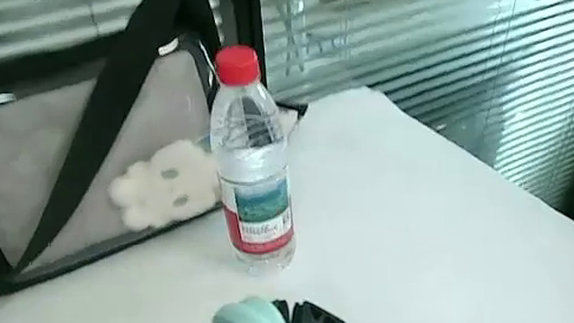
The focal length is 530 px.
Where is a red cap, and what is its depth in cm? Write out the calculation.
Position in the image: (237, 64)
Opposite edges: (215, 65), (259, 65)
Size in the image = 259 - 215 = 44 px
True size ≈ 3.2 cm
Distance from the camera = focal length × true size / size in the image = 530 × 3.2 / 44 = 38.5 cm
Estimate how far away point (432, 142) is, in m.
0.695
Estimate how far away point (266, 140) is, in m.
0.424
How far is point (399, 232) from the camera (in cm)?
57.5
